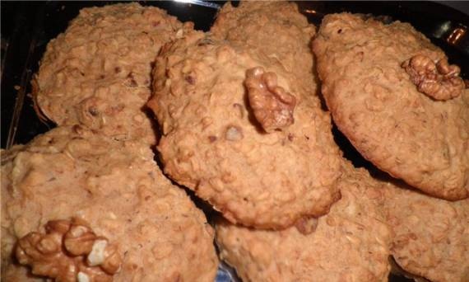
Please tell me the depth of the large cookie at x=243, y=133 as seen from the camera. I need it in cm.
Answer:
19.7 centimeters.
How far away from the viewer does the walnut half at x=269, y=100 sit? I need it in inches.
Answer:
7.5 inches.
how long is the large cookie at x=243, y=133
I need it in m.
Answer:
0.087 meters.
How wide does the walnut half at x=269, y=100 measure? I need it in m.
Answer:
0.014 meters.
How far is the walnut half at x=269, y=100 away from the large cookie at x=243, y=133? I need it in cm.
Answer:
1.6 centimeters.
